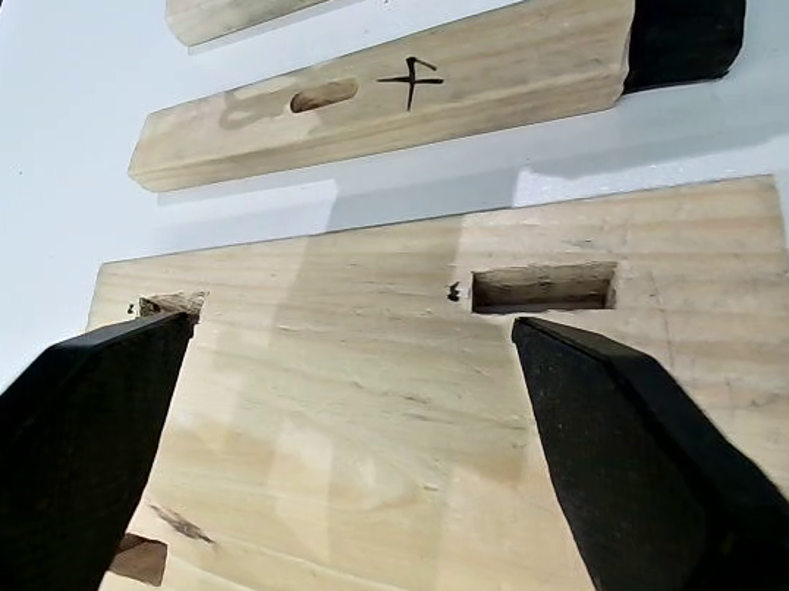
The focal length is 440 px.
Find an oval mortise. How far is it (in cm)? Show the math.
Position in the image: (330, 93)
Opposite edges: (291, 105), (359, 85)
Apparent span = √((359 - 291)² + (105 - 85)²) = 71 px
Real span ≈ 3.1 cm
Depth = focal length × real span / apparent span = 440 × 3.1 / 71 = 19.2 cm
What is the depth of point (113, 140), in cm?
27.2
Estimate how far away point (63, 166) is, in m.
0.29
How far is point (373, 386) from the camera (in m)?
0.13
